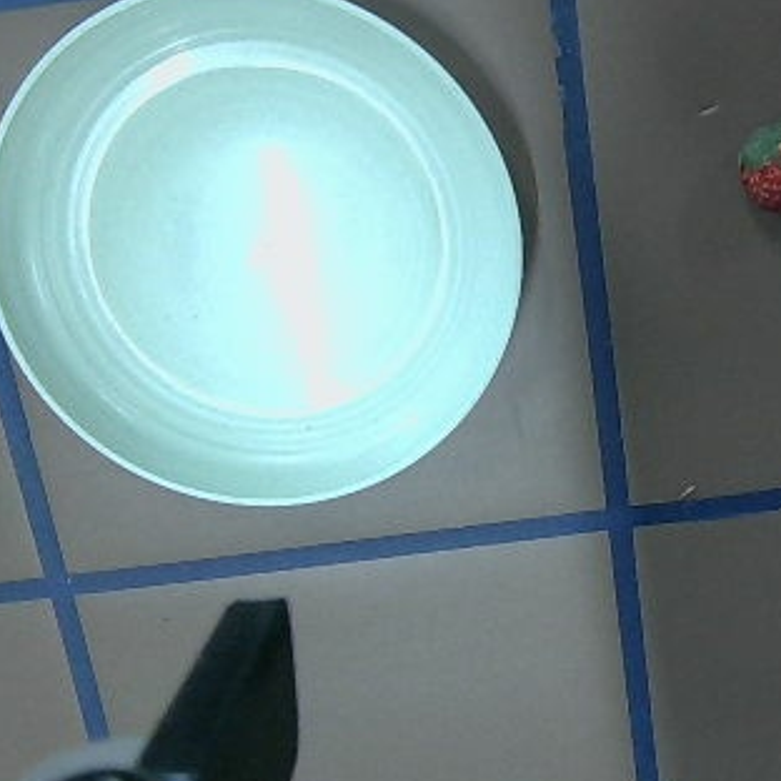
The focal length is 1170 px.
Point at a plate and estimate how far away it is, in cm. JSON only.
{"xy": [251, 226], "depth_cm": 44.6}
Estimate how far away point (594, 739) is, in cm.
52.2
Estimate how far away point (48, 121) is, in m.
0.422
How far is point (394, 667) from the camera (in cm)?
50.9
